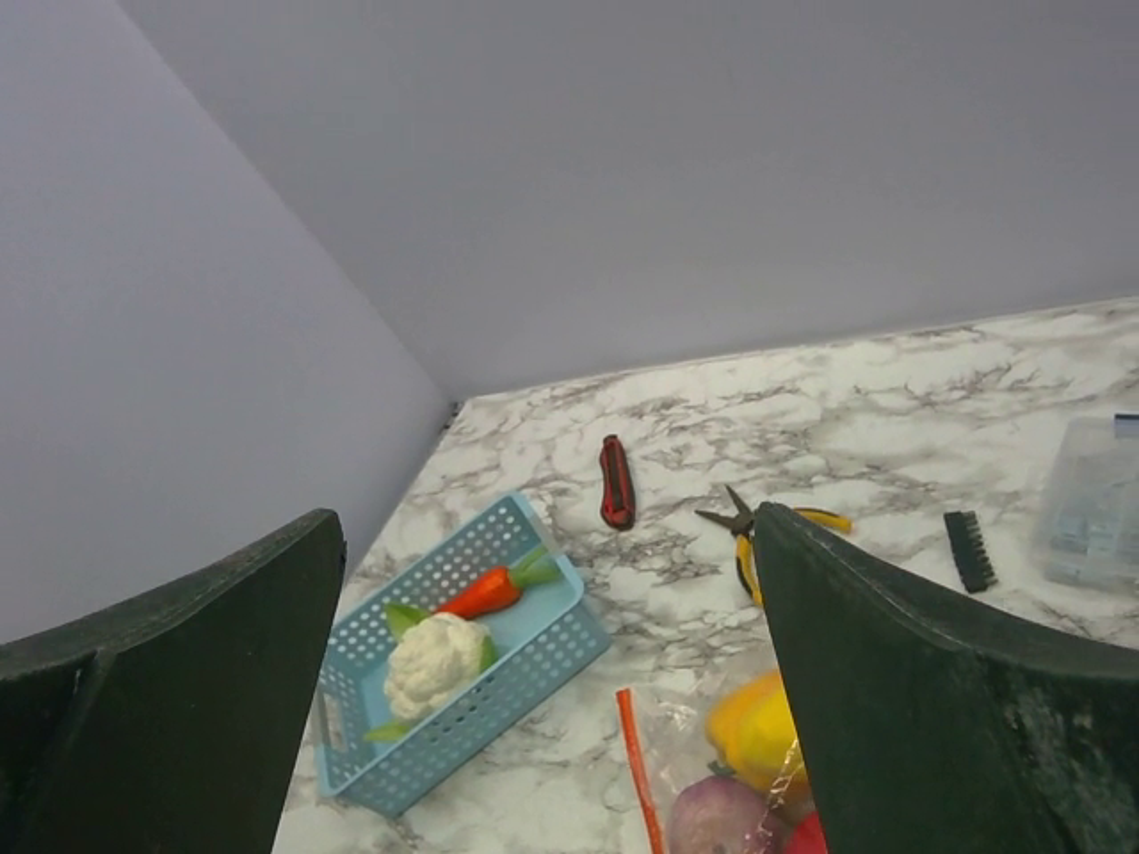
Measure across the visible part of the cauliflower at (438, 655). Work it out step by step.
Actual size ≈ 11.0 cm
Edges: (388, 699), (477, 623)
Size in the image = √((477 − 388)² + (699 − 623)²) = 117 px
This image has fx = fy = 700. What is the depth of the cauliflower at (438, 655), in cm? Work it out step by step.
Depth = focal length × actual size / size in the image = 700 × 11.0 / 117 = 65.8 cm
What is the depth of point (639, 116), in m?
0.729
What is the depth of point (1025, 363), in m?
0.671
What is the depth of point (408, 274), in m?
1.041
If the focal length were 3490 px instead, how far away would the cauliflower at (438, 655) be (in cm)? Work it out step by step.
Depth = focal length × actual size / size in the image = 3490 × 11.0 / 117 = 328.1 cm
